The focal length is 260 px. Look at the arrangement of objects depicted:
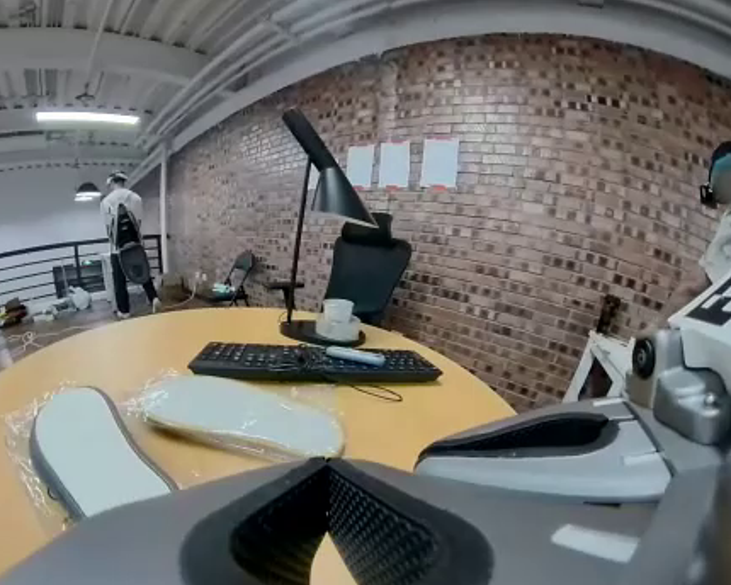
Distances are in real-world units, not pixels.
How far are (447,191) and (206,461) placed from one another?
1.659 meters

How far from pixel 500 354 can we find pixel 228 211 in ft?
9.737

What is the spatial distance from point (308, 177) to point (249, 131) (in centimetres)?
254.6

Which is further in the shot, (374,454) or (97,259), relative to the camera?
(97,259)

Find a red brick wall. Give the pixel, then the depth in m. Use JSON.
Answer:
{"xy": [544, 194], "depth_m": 1.245}

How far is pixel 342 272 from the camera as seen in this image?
1515 mm

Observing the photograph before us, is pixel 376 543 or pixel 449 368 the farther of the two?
pixel 449 368

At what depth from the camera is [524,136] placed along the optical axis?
1.251 m

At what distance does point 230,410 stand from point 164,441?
0.093 metres

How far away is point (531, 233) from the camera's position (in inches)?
51.40

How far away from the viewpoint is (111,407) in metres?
0.190

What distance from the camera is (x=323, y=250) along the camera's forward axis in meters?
2.032

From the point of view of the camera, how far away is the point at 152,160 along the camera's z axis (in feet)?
11.692

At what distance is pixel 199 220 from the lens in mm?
3075

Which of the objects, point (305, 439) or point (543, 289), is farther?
point (543, 289)

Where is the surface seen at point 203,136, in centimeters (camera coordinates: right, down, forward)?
(-207.7, -221.1, 287.3)

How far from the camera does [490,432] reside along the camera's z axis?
0.120 metres

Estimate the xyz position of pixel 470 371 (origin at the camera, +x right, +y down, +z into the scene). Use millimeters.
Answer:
(665, 474, 1530)
